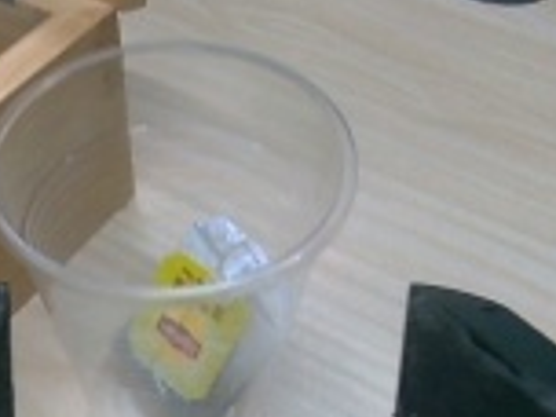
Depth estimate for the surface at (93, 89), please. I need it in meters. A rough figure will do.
The camera is 0.18 m from the surface at (93, 89).

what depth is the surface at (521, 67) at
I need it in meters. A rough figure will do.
Roughly 0.33 m from the viewpoint.

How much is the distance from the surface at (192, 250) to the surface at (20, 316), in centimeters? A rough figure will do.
7 cm or so.

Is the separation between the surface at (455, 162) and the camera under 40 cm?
Yes.

